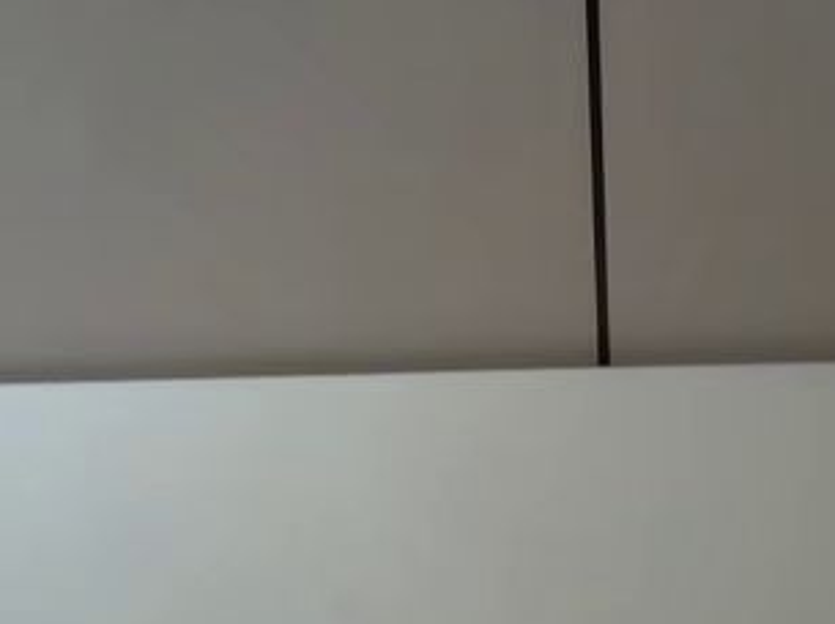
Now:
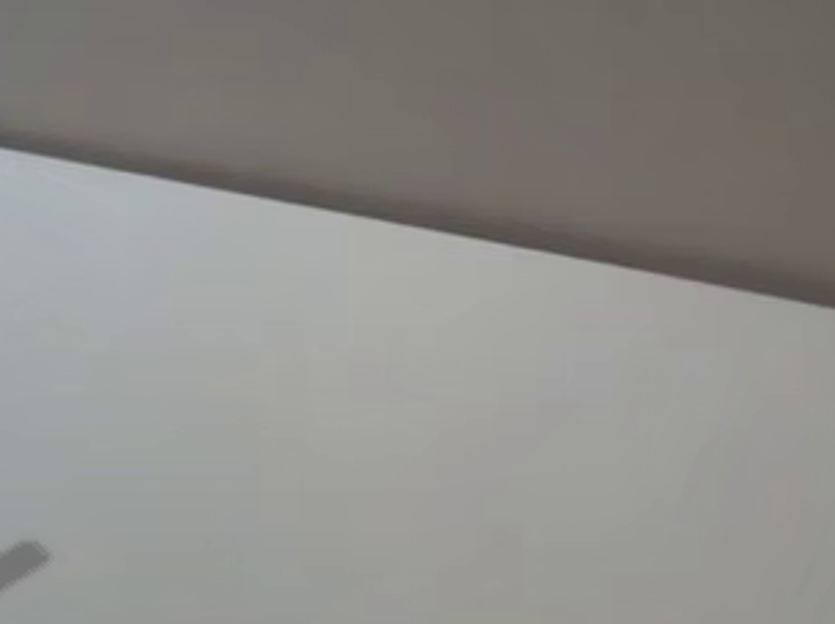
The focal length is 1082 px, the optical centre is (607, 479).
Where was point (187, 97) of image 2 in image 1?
out of view
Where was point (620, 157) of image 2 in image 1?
out of view
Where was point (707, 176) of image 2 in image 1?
[36, 296]
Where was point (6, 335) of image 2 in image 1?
out of view
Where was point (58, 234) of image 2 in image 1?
out of view
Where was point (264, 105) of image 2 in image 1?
out of view
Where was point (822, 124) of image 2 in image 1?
[102, 238]
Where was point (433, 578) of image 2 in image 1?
out of view
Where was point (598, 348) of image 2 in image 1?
out of view
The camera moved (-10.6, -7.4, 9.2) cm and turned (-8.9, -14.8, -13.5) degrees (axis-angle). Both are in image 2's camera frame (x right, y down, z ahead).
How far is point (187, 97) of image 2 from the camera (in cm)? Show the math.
Same point in image 1: out of view, so can't triangulate
Estimated depth ≈ 36.8 cm
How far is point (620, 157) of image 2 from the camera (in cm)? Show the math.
Same point in image 1: out of view, so can't triangulate
Estimated depth ≈ 32.7 cm
